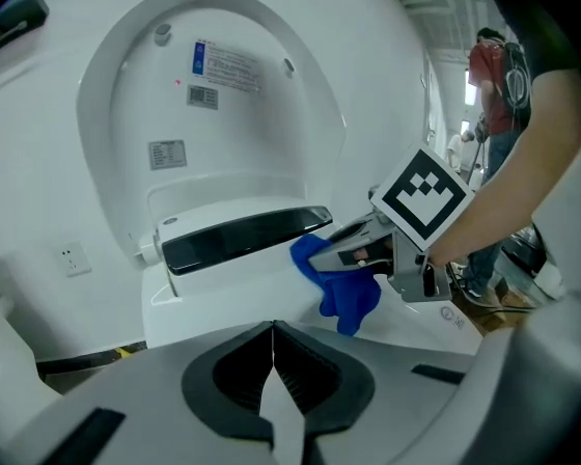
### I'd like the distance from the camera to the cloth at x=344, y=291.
19.5 cm.

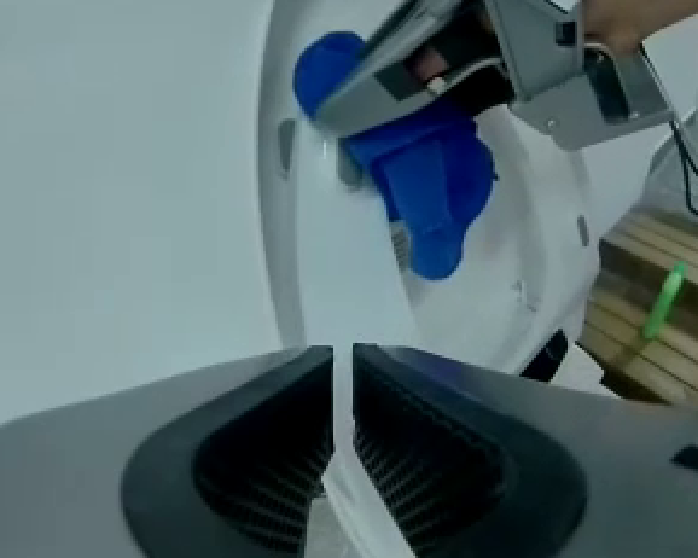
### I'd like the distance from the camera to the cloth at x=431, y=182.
21.4 cm.

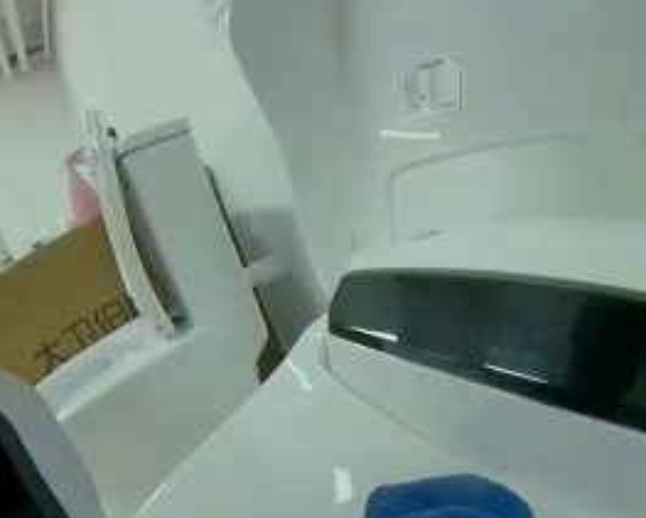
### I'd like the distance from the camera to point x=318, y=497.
16.4 cm.

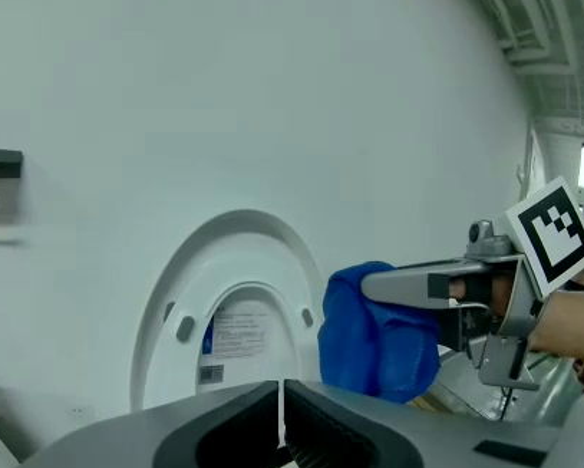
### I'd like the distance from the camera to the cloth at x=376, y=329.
17.4 cm.

